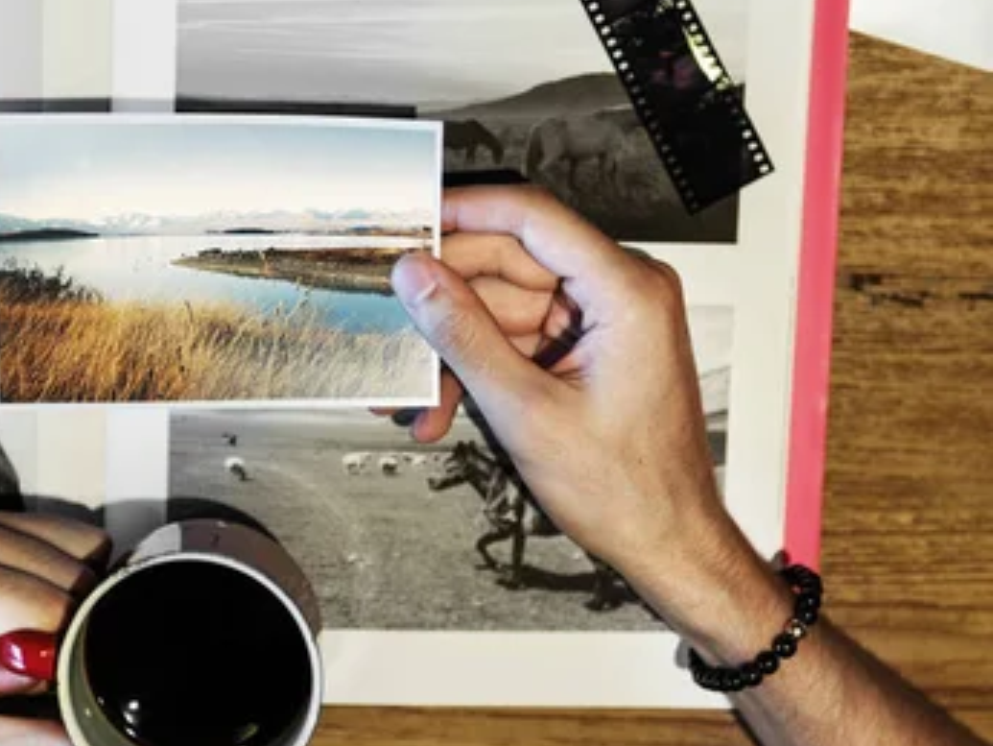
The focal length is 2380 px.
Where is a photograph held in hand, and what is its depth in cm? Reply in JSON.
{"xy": [205, 260], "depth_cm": 82.7}
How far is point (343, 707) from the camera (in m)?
0.858
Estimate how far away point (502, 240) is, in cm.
83.1
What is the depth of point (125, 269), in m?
0.823
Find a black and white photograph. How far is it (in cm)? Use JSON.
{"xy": [450, 33], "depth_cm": 83.8}
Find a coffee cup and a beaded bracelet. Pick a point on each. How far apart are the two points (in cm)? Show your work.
Coffee cup: at (188, 666), depth ≈ 77.8 cm
Beaded bracelet: at (775, 652), depth ≈ 82.7 cm
Offset across the image ≈ 19.9 cm
Depth offset = 82.7 - 77.8 = 4.9 cm
Distance = √(offset across the image² + depth offset²) = √(19.9² + 4.9²) = 20.5 cm
